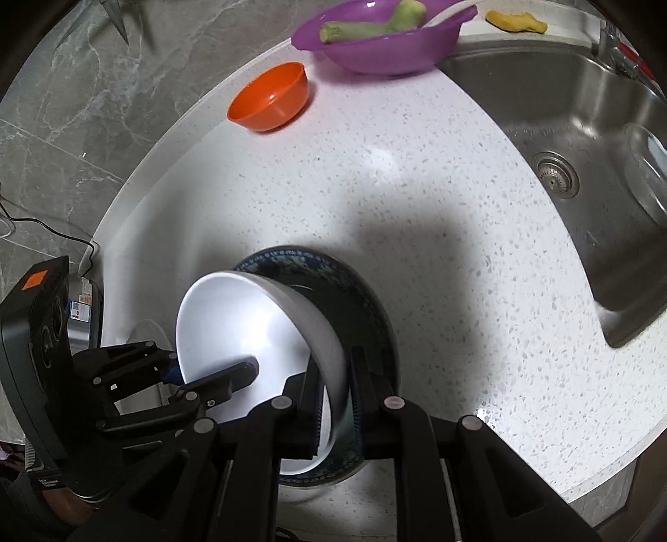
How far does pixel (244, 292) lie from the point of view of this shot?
14.6 cm
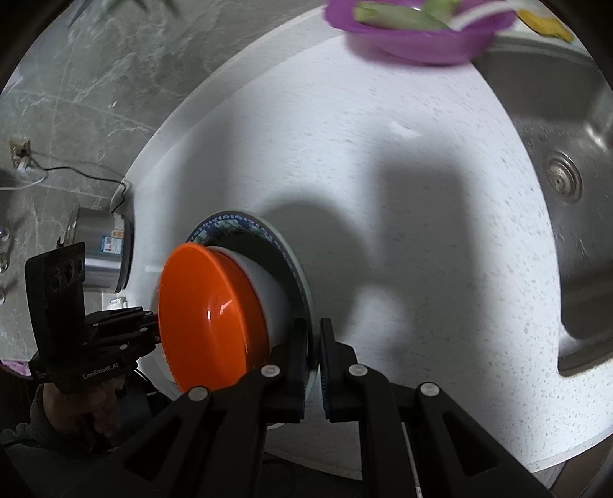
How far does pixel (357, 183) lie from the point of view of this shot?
21.5 cm
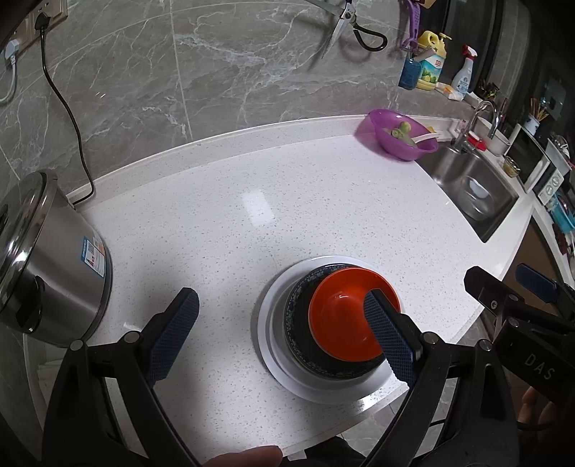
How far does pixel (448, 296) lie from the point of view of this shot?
32.7 cm
